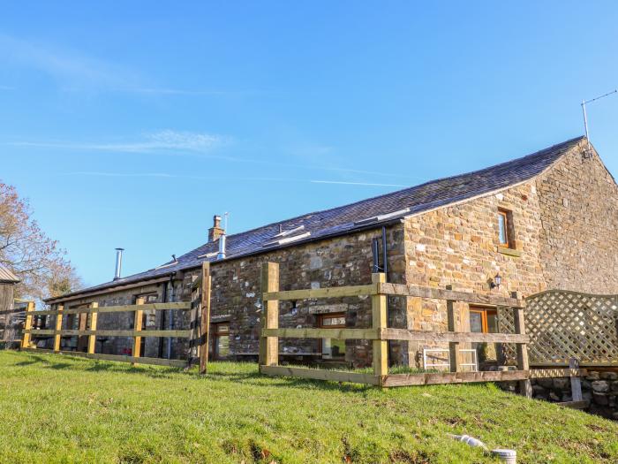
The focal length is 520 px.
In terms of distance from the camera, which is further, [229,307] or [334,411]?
[229,307]

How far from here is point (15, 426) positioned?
438 cm

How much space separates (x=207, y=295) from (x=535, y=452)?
18.4ft

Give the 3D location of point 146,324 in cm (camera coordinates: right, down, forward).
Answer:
(-608, 346, 1952)

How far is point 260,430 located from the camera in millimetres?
4594

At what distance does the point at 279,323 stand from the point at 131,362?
4.19 meters

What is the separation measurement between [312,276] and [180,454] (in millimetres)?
9075

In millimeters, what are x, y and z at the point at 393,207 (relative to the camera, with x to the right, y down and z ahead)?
(2425, -711, 15031)

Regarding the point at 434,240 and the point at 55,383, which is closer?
the point at 55,383

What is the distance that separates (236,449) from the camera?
424cm

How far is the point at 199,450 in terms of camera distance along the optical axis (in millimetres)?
4090

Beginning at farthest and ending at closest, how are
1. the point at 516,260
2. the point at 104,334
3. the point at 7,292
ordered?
the point at 7,292 > the point at 516,260 > the point at 104,334

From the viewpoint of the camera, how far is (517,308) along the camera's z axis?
9.34 meters

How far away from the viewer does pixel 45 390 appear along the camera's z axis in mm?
6266

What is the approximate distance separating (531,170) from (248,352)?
9.68 meters

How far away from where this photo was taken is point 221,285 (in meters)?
15.8

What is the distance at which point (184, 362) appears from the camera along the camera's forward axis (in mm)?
9234

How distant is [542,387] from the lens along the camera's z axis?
34.2 feet

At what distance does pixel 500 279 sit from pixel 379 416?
847 cm

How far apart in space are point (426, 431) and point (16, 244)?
104ft

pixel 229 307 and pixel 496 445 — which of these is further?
pixel 229 307

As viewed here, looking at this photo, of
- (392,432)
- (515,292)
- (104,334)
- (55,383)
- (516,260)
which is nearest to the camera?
(392,432)

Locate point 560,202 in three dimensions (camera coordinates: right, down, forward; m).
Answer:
(7.46, -0.87, 15.52)
